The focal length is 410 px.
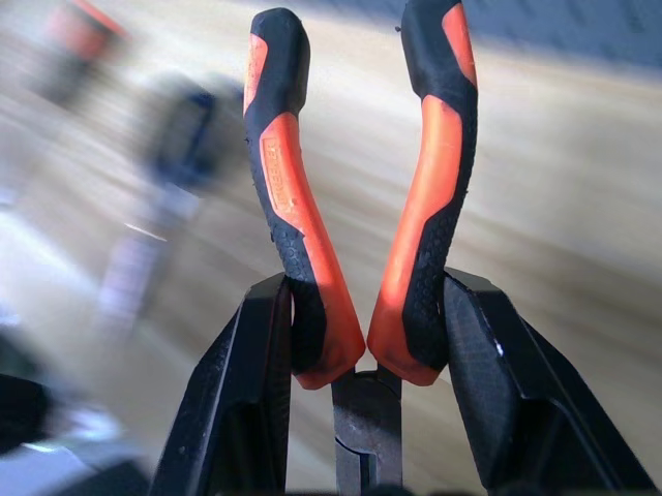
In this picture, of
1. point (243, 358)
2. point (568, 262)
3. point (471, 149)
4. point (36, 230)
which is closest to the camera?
point (243, 358)

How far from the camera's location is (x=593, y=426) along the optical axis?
2.37 inches

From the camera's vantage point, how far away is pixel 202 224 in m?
0.24

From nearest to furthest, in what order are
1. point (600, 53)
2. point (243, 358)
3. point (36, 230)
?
point (243, 358), point (600, 53), point (36, 230)

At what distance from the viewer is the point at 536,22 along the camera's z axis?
0.21 meters

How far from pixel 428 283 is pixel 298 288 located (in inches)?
1.09

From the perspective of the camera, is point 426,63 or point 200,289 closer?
point 426,63

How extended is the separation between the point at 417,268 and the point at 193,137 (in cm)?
21.8

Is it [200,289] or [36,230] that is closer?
[200,289]

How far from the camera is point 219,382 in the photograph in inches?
2.58

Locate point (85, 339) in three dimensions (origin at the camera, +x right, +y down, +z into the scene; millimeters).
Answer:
(-141, 52, 237)

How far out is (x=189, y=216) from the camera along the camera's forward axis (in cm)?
24.3

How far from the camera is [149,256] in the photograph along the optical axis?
24.1 cm

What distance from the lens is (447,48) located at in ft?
0.30

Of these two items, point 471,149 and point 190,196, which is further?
point 190,196

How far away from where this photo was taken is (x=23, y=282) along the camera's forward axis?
268mm

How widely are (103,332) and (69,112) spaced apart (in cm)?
18.6

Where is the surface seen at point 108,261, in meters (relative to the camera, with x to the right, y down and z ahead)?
(-0.135, 0.007, 0.250)

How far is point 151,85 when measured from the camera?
294mm

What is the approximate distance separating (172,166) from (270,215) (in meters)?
0.19

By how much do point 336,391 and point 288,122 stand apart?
0.06m

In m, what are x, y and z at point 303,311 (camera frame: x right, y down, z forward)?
(-0.005, 0.013, 0.087)
